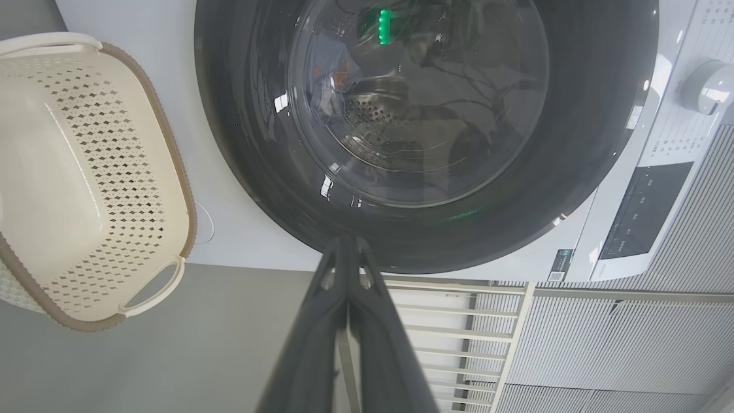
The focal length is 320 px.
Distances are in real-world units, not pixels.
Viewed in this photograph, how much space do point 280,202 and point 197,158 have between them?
0.150 metres

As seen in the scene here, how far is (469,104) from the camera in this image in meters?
0.366

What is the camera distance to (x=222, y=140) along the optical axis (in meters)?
0.369

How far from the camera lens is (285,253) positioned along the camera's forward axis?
51.8 centimetres

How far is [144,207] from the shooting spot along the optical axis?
44.0 centimetres

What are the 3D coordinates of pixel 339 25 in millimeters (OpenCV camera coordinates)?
(-31, -208, 353)

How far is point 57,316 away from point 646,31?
0.581 m

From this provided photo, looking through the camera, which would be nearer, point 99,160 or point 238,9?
point 238,9

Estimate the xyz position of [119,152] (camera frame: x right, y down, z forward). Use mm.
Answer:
(-331, -72, 407)

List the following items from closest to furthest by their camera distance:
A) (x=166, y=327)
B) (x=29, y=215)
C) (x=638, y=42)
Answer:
(x=638, y=42) → (x=29, y=215) → (x=166, y=327)

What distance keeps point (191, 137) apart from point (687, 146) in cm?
60.0

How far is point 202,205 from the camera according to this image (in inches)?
19.13

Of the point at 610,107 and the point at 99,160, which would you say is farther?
the point at 99,160

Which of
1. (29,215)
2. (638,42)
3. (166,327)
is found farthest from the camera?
(166,327)

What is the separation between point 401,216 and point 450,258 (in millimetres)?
81

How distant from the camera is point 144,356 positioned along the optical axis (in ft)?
1.673

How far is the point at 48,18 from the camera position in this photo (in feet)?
1.160

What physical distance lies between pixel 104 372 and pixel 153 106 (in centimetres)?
38.2

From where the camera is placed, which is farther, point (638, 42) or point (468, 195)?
point (468, 195)

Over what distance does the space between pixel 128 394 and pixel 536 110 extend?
684mm

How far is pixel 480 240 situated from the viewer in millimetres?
400

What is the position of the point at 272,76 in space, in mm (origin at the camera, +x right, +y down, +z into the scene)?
(-106, -146, 347)

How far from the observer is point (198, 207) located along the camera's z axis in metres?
0.488
